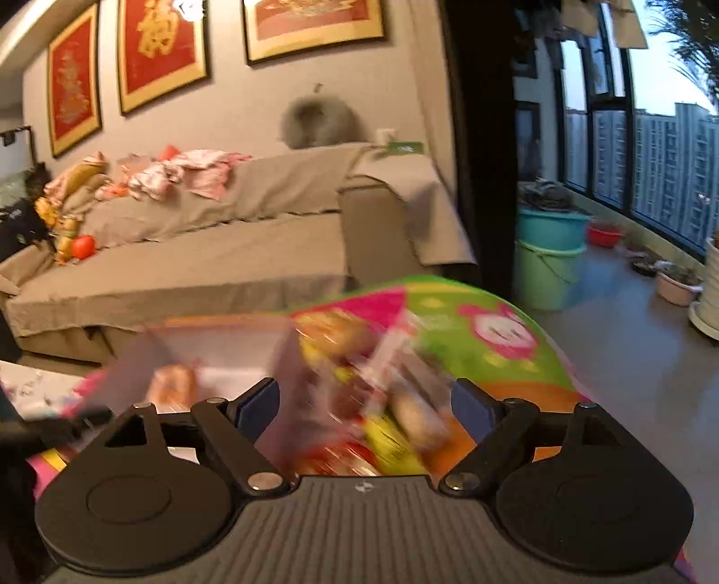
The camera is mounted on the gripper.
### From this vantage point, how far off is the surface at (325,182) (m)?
From where the picture was taken, the surface at (325,182) is about 1.330 m away.

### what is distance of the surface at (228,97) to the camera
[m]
The camera is separated from the surface at (228,97) by 1.378 m.

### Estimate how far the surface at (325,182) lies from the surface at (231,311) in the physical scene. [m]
The direct distance between the surface at (231,311) and the surface at (325,182) works out to 0.706 m.

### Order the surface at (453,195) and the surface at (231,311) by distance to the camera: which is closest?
Of the surface at (231,311) and the surface at (453,195), the one nearer the lens is the surface at (231,311).

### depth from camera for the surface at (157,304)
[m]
The surface at (157,304) sits 0.948 m from the camera.

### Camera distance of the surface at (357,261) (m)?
The depth of the surface at (357,261) is 0.831 m.

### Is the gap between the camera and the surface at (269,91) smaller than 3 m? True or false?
true

